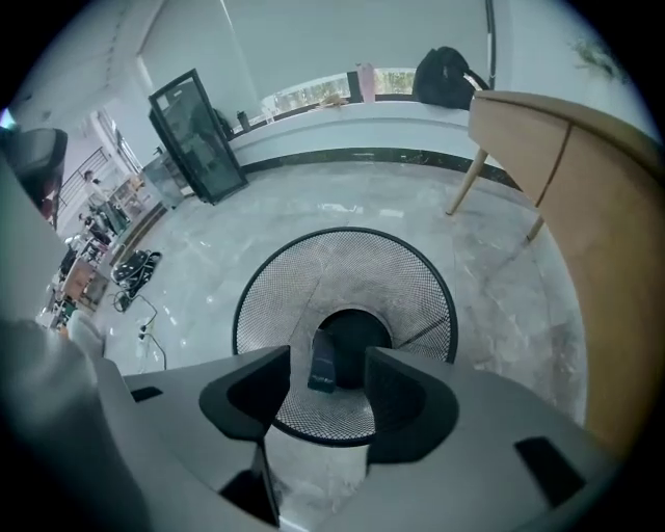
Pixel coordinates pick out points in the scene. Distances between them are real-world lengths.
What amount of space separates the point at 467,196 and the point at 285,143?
1293 millimetres

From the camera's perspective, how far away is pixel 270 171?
4.098 feet

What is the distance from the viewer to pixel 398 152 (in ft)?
2.695

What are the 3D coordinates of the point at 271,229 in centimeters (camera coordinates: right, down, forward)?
(-26.8, -18.9, 69.5)

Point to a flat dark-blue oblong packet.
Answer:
(323, 364)

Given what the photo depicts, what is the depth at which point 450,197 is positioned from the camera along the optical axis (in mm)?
591

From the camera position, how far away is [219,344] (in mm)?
416

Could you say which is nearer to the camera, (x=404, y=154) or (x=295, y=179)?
(x=404, y=154)

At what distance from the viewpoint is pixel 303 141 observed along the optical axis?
0.984 metres

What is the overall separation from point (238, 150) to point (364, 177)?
1316 millimetres

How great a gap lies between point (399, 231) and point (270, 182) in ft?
3.418

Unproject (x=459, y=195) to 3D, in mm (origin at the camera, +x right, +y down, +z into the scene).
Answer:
(484, -274, 453)

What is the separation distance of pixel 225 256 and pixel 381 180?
0.889m

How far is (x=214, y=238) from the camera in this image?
792 millimetres

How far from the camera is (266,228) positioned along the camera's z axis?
0.711 m

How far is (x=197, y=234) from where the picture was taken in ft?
2.940

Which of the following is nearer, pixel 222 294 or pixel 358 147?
pixel 222 294

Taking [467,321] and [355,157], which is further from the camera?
[355,157]
